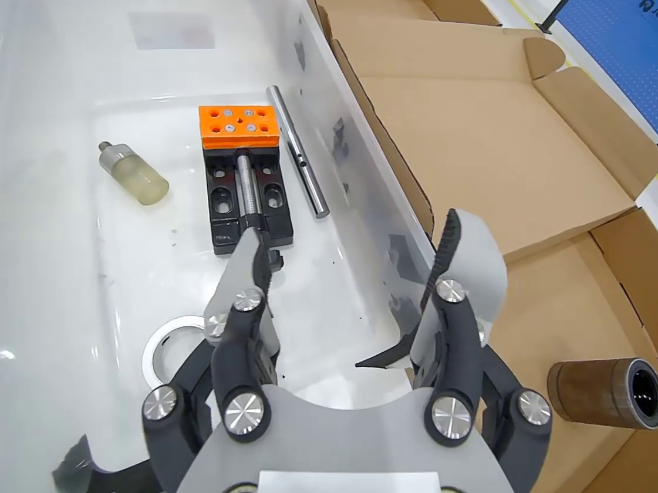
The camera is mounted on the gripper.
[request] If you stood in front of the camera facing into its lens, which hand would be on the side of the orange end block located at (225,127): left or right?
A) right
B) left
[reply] A
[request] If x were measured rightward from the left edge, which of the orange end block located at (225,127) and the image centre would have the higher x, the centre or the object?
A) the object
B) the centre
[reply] B
